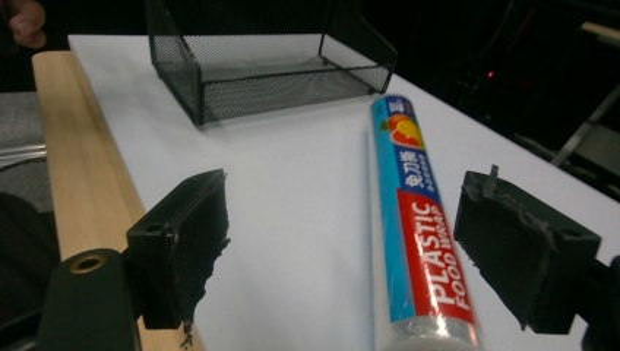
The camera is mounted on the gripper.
Input: Do you think the point at [265, 185] or the point at [486, 16] is closer to the camera?
a. the point at [265, 185]
b. the point at [486, 16]
Output: a
Input: Quick one: depth of the point at [448, 269]?
a. 19.0 cm
b. 39.6 cm
Output: a
Input: Which of the point at [242, 57] and the point at [293, 149] is the camera farther from?
a. the point at [293, 149]
b. the point at [242, 57]
Output: b
Input: Tell me how far into the scene the point at [312, 133] sits, measured from the camera.
a. 39.3 cm
b. 21.2 cm
Output: a
Input: is the camera less than 40 cm away from the point at [426, 160]
a. Yes
b. No
Output: a
